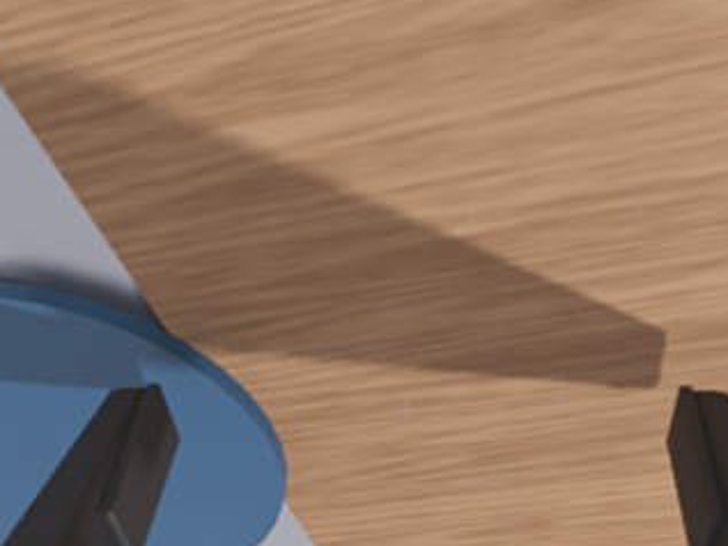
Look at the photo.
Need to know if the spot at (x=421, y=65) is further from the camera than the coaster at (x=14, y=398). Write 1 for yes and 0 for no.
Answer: 0
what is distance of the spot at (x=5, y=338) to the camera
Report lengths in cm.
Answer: 15.7 cm from the camera.
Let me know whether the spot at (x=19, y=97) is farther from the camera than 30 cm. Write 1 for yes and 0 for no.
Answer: 0
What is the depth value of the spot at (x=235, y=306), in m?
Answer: About 0.150 m from the camera.
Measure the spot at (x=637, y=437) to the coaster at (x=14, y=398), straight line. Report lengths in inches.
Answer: Around 4.8 in, point to point.
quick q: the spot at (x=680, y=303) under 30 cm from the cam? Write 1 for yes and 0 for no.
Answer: 1
